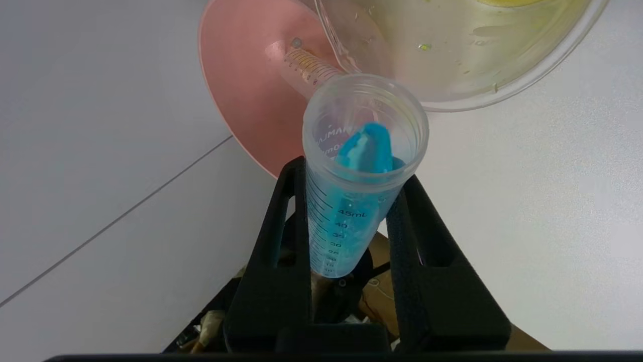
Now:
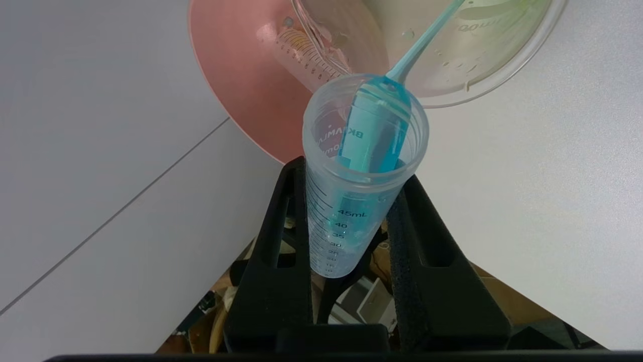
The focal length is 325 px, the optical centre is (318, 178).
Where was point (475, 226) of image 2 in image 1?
[477, 256]
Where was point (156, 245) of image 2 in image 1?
[144, 264]
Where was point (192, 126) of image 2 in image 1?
[192, 142]
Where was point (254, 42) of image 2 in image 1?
[262, 60]
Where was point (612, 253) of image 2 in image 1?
[622, 289]
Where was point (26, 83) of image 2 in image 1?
[27, 85]
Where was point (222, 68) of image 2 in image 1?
[228, 82]
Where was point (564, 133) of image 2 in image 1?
[573, 161]
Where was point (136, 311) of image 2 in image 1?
[116, 336]
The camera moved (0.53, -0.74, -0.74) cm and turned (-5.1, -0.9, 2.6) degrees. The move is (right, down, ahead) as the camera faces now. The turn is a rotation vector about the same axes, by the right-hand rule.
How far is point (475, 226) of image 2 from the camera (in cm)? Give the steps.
In image 1: (477, 256)
Lens distortion: small
With the camera's turn undone = (477, 256) rotated by (5.1, 0.9, -2.6) degrees = (483, 219)
Shift in x = 483 - 475 = 8 px, too small to triangulate
Estimated depth: about 31.5 cm
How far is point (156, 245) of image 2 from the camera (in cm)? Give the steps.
In image 1: (144, 264)
Lens distortion: small
With the camera's turn undone = (144, 264) rotated by (5.1, 0.9, -2.6) degrees = (157, 241)
Shift in y = 241 - 245 = -4 px, too small to triangulate
Estimated depth: about 43.9 cm
